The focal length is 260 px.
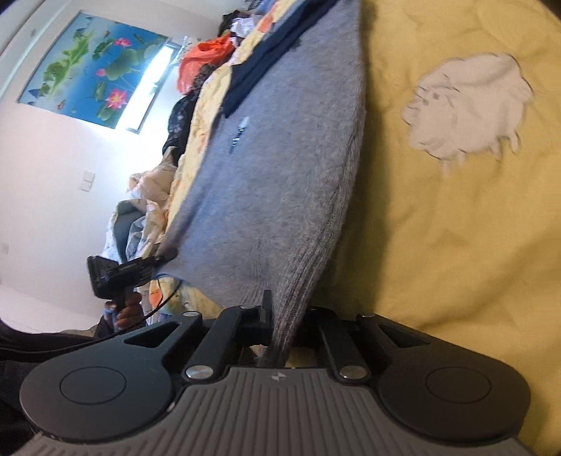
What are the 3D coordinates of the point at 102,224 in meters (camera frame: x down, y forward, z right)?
(-0.100, 2.037, -1.619)

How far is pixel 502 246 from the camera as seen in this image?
75 mm

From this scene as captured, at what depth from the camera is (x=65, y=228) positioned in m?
1.84

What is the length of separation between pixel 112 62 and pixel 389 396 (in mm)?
3068

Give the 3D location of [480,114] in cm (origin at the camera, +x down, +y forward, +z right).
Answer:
(-6.0, 8.9, 10.0)

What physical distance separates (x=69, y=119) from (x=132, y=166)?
891 millimetres

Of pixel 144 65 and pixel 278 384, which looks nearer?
pixel 278 384

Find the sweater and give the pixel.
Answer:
(281,175)

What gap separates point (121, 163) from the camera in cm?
207.5

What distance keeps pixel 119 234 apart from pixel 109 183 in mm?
1518

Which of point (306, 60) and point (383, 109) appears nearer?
point (383, 109)

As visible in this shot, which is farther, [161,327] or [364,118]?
[364,118]

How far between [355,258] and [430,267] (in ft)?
0.16

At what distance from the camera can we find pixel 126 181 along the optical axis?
2.12m

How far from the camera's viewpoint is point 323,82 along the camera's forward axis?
0.20 meters

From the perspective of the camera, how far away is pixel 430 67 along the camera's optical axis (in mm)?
118

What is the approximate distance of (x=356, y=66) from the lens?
0.17 m

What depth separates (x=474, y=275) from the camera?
8.3 cm
